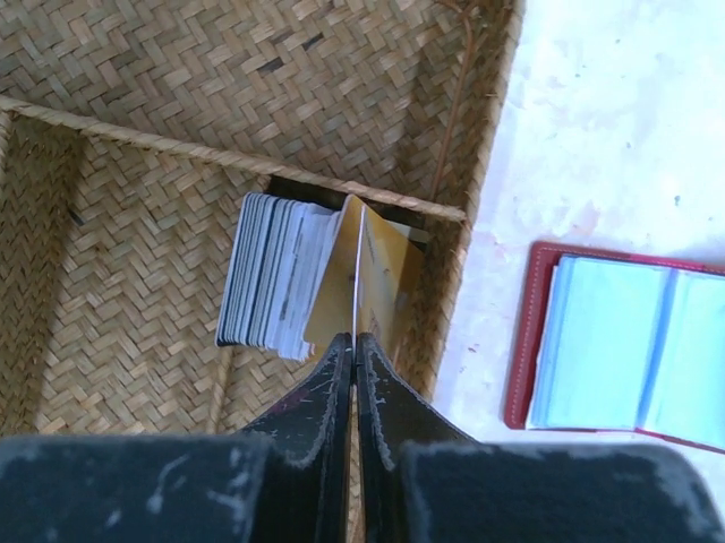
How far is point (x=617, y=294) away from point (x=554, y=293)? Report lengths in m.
Somewhere around 0.038 metres.

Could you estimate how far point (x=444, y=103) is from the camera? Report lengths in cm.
24.2 centimetres.

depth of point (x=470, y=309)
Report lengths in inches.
It's about 10.3 inches away.

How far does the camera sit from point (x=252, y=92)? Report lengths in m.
Around 0.227 metres.

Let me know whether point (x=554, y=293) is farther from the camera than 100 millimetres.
yep

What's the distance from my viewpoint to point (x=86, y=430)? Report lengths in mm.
Roughly 237 millimetres.

